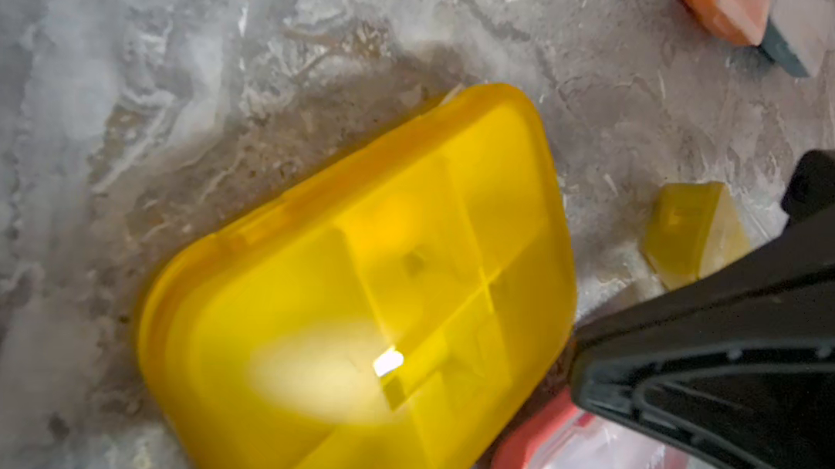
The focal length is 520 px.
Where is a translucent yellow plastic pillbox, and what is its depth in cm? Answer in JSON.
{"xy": [353, 332], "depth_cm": 9.6}
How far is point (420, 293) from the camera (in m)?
0.107
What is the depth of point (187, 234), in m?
0.092
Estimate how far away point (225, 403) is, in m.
0.082
